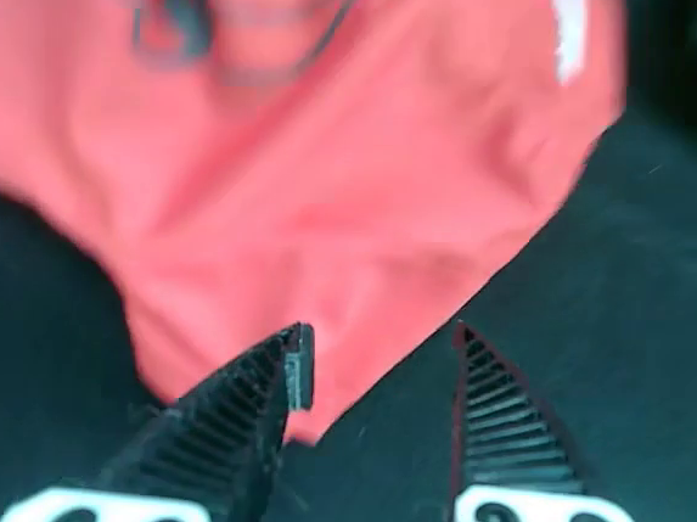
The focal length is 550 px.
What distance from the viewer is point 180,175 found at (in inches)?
8.02

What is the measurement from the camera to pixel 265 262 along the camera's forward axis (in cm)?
21.5

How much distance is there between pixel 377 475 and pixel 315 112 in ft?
0.497

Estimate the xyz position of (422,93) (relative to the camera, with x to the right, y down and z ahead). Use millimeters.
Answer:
(28, -62, 206)

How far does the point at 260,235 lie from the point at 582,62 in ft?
0.443

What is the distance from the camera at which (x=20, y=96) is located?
0.190 metres

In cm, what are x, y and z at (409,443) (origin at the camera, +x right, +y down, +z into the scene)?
(2.5, 7.7, 23.5)

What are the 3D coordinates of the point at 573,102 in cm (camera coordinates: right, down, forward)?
(8.4, -5.9, 20.9)

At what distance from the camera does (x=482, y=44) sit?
20.2 centimetres

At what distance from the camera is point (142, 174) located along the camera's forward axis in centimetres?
20.2

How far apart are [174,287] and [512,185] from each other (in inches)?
5.35

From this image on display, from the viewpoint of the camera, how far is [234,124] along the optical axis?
203mm

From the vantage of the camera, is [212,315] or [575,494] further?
[212,315]

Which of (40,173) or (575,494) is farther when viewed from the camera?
(40,173)

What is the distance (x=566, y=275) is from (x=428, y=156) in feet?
0.243

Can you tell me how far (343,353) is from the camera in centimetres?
22.3

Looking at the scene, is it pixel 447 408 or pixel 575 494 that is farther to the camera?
pixel 447 408

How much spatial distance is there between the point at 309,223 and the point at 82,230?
0.085 meters

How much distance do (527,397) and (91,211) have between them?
0.547ft

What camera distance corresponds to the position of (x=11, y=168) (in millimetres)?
195

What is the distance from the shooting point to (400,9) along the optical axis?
7.70 inches
